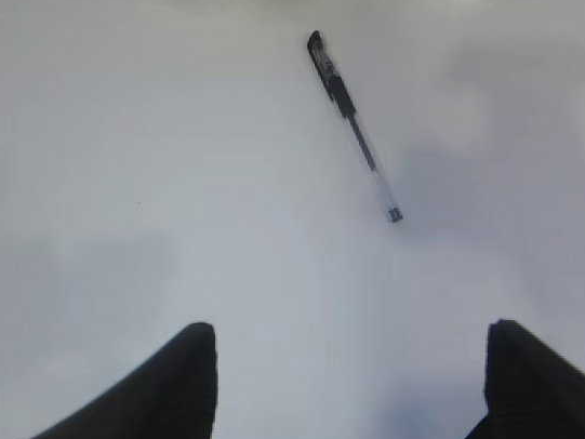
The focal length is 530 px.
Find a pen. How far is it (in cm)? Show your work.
Position in the image: (331, 77)
Endpoints: (311, 36), (397, 221)
Apparent size = sqrt((397 - 311)^2 + (221 - 36)^2) = 204 px
Actual size ≈ 14.9 cm
Distance = focal length * actual size / apparent size = 530 * 14.9 / 204 = 38.7 cm
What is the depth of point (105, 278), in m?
0.351
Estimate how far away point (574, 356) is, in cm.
35.7
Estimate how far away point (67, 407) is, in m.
0.335
